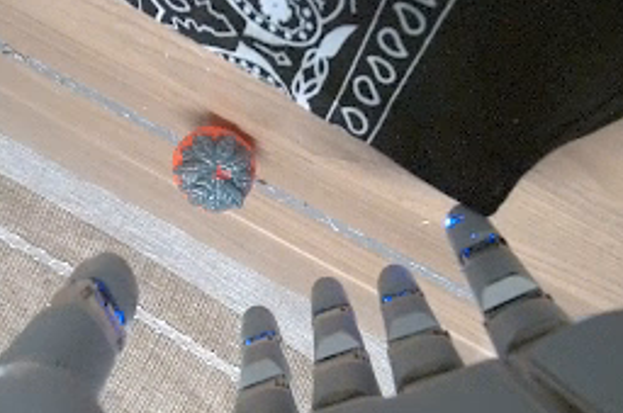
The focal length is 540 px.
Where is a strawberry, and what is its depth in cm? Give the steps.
Position in the image: (215, 166)
Opposite edges: (174, 163), (256, 163)
Apparent span = 256 - 174 = 82 px
True span ≈ 4.1 cm
Distance = focal length × true span / apparent span = 540 × 4.1 / 82 = 27.0 cm
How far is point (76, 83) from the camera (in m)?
0.33
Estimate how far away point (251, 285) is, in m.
0.57
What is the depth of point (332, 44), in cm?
16.3
